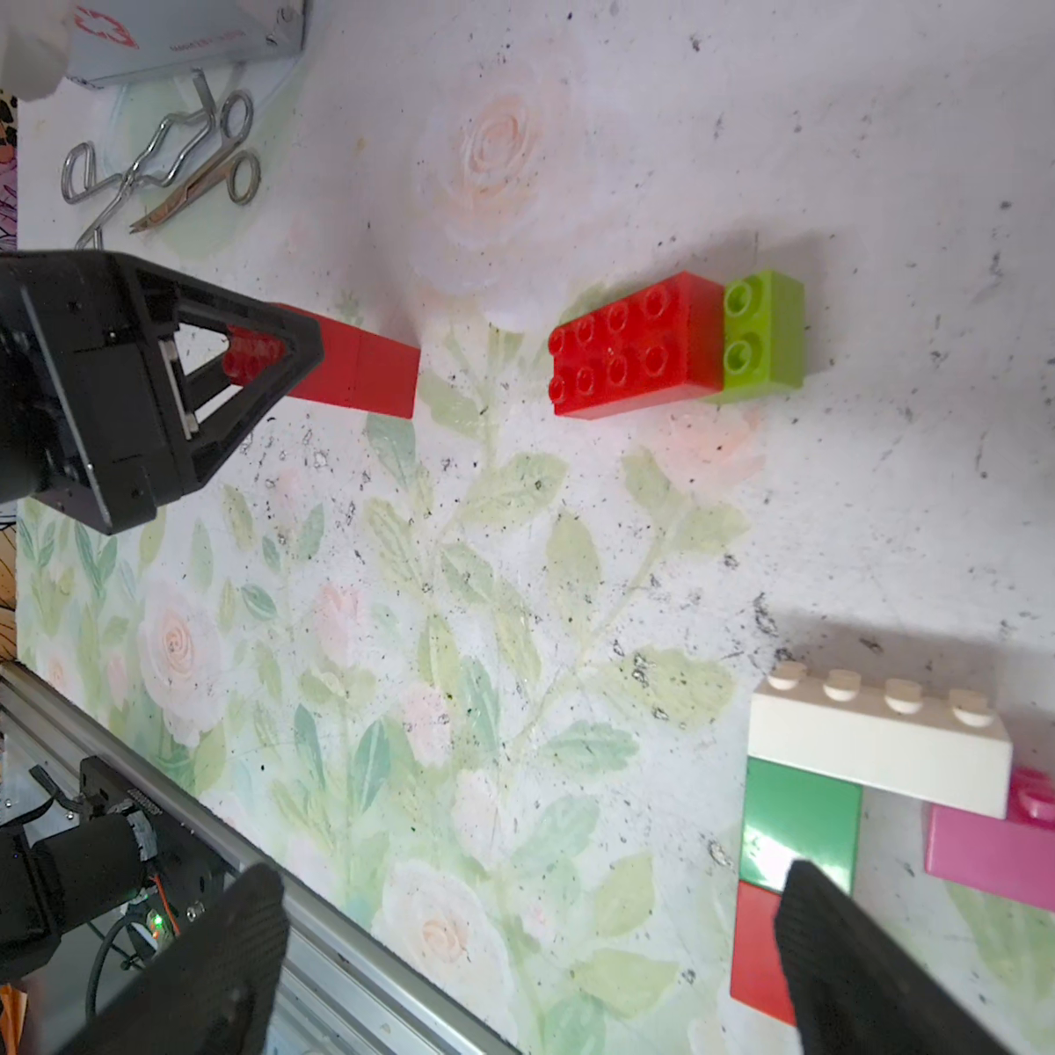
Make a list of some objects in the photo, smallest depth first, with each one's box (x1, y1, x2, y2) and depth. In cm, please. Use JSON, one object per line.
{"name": "white toy brick", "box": [748, 662, 1013, 819], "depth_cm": 15.5}
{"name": "green toy brick", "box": [708, 270, 805, 403], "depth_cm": 17.8}
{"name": "green toy brick", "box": [740, 758, 862, 893], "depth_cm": 17.8}
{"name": "metal scissors", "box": [130, 90, 261, 233], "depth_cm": 35.6}
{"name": "metal scissors", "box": [61, 69, 219, 249], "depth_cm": 42.0}

